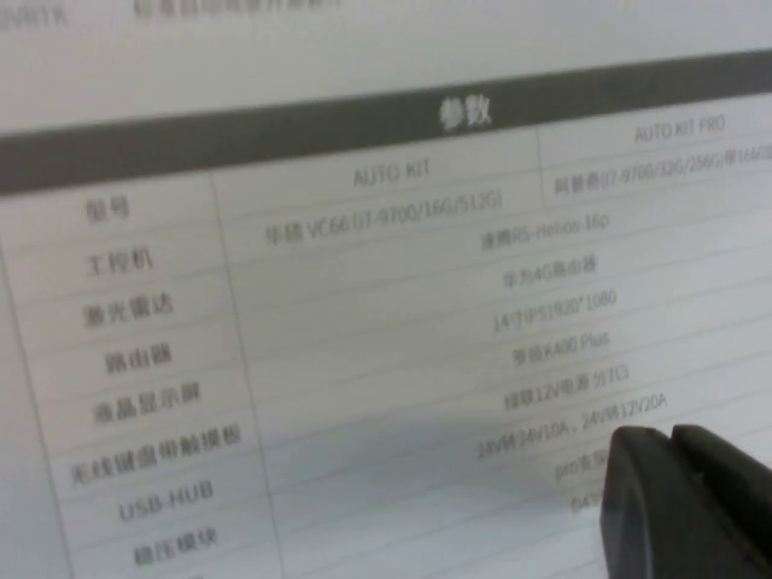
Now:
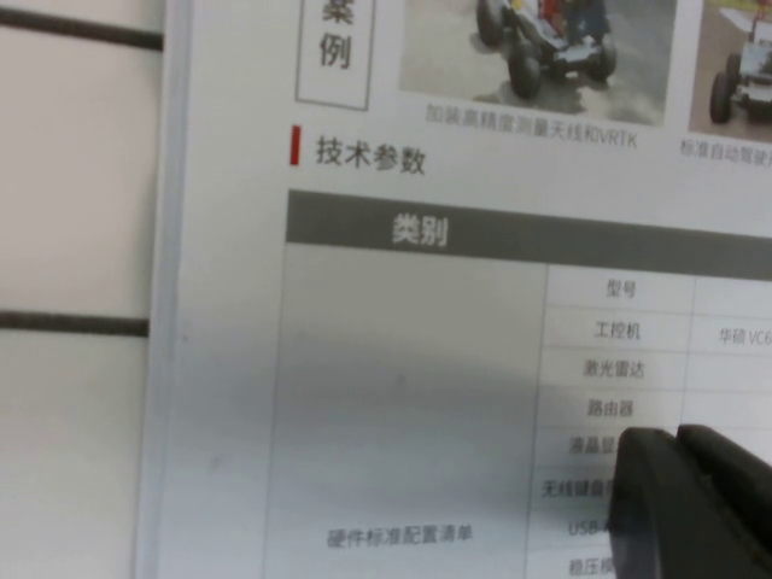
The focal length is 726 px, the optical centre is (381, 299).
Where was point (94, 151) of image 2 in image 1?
out of view
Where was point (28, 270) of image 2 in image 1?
out of view
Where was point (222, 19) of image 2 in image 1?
out of view
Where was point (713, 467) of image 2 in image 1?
on the gripper
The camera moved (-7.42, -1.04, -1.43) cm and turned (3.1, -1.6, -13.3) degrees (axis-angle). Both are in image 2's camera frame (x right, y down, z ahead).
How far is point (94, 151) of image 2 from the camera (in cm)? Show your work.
In image 1: out of view, so can't triangulate
Depth ≈ 10.6 cm
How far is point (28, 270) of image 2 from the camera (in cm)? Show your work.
In image 1: out of view, so can't triangulate
Depth ≈ 10.3 cm
